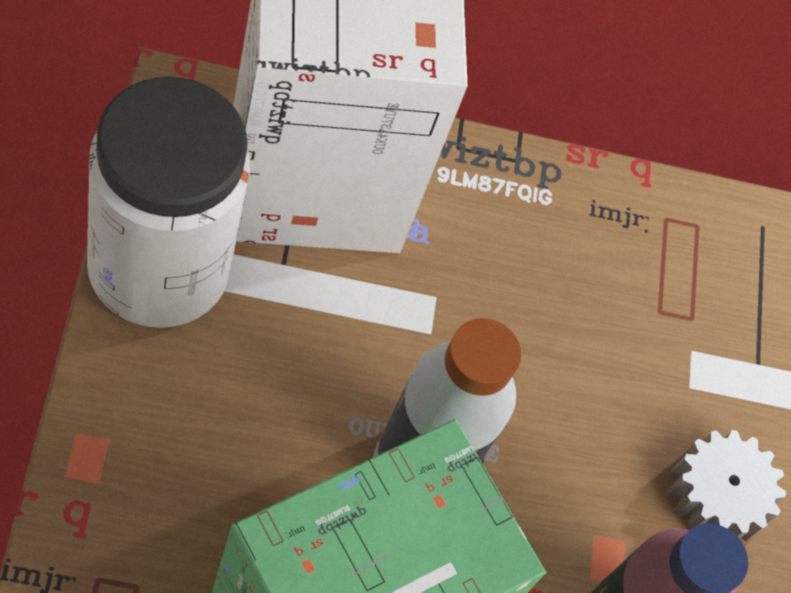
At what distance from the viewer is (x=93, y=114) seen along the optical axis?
162.5 centimetres

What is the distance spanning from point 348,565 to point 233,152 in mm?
203

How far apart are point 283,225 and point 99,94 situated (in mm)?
888

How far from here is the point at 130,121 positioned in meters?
0.690

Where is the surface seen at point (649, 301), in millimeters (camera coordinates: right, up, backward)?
(136, -2, -848)

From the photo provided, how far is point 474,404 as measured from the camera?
0.670m

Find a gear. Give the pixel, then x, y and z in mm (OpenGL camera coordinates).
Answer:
[727,485], at (164, -94, -783)

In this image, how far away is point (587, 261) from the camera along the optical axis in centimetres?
85.2

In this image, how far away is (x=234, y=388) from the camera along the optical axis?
0.782 meters

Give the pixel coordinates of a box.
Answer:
(345, 117)

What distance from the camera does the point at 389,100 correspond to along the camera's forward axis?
27.59 inches

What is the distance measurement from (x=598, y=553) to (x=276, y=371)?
0.601 feet

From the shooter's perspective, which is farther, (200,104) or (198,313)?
(198,313)

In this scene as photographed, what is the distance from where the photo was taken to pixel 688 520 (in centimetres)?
79.5

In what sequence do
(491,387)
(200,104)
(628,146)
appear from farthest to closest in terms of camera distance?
(628,146) > (200,104) > (491,387)

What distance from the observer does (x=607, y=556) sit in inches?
30.68

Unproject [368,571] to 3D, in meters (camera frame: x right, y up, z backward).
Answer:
(-0.010, -0.102, -0.585)

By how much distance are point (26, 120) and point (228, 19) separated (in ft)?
0.820

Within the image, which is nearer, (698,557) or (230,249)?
(698,557)
